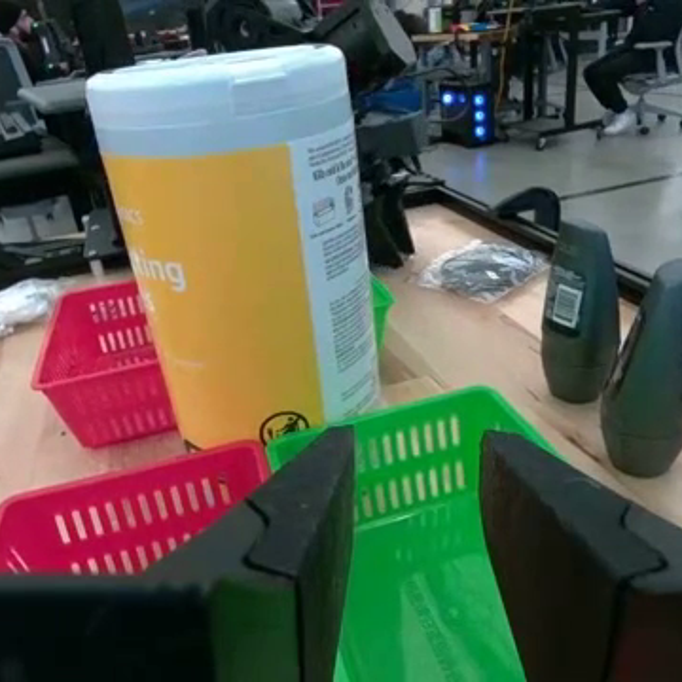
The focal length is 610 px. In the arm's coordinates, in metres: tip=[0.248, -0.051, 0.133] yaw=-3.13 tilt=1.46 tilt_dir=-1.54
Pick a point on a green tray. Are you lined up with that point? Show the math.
Green tray: at (423, 624)
Where the gripper would land if it went straight down: below the image
Offset right in the image ~ 0.001 m
Offset up in the image ~ 0.081 m
Image right, in the arm's axes = (cos(yaw), sin(yaw)) = (cos(-3.13), sin(-3.13)) = (-1.000, -0.012)
Image up, in the arm's axes = (-sin(yaw), cos(yaw)) = (0.012, -1.000)
Move = offset right * image right + offset up * image up = 0.001 * (-1.000, -0.012) + 0.081 * (0.012, -1.000) = (0.000, -0.081) m
New position = tip + move = (0.248, -0.051) + (0.000, -0.081) = (0.248, -0.132) m
Distance to move = sqrt(0.000**2 + (-0.081)**2) = 0.081 m
Lined up (within 0.02 m)? 0.081 >= 0.02, so no
